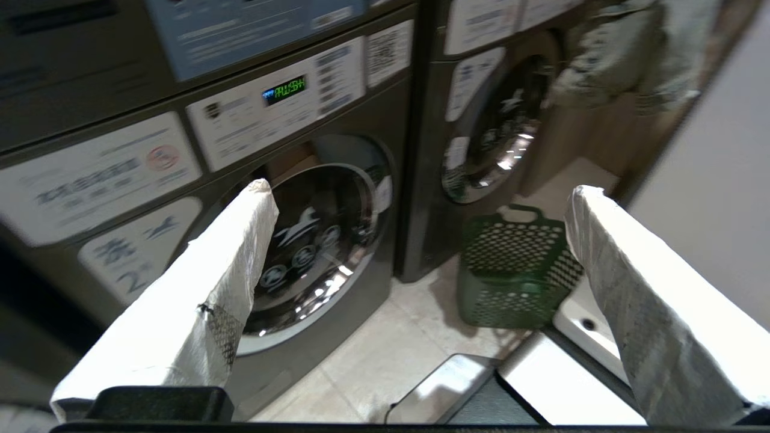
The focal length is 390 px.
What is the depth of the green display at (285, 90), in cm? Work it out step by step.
Physical size ≈ 6.5 cm
Opposite edges: (264, 99), (305, 82)
Size in the image = sqrt((305 - 264)^2 + (99 - 82)^2) = 44 px
Depth = focal length * physical size / size in the image = 390 * 6.5 / 44 = 57.6 cm
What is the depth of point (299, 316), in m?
0.933
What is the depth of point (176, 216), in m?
0.545
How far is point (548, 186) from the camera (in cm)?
181.3
